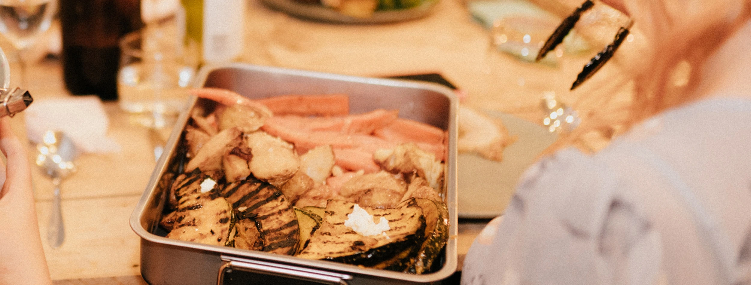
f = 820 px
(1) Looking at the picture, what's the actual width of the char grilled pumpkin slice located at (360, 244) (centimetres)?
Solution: It's about 5.7 cm across.
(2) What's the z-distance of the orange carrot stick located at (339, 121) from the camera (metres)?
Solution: Maybe 0.940 m.
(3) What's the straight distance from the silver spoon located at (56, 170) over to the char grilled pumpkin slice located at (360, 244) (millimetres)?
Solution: Close to 370 mm.
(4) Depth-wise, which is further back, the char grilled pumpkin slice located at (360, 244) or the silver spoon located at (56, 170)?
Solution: The silver spoon sits farther back.
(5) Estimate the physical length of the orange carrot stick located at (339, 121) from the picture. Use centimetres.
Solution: close to 14.7 cm
